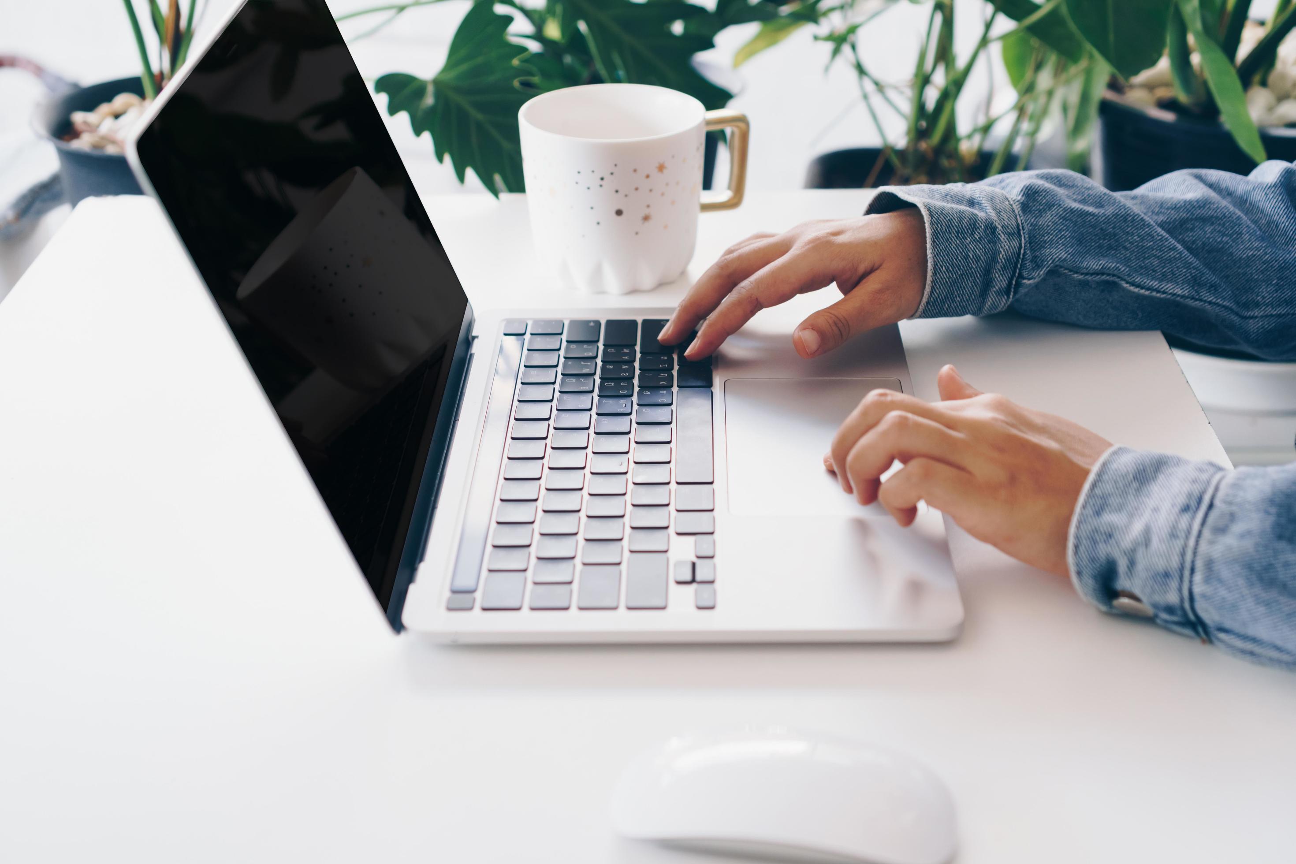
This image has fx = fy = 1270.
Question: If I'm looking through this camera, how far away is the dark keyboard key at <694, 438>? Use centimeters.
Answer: 114.4 centimeters

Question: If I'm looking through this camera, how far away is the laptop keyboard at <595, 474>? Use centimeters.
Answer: 110.1 centimeters

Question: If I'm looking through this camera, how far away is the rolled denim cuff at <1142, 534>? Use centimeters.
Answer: 95.5 centimeters

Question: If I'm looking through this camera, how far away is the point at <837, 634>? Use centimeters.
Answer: 95.9 centimeters

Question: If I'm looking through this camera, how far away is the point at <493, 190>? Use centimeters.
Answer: 158.5 centimeters

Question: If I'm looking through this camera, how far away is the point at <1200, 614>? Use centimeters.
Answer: 94.0 centimeters

